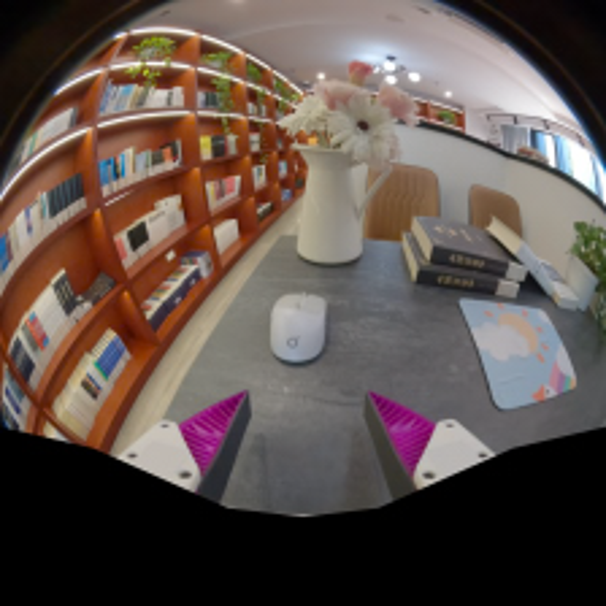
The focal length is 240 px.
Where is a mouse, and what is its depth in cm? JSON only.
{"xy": [298, 320], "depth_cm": 25.6}
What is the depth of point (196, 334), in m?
1.390
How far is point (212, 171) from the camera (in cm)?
184.8
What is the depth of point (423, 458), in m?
0.069
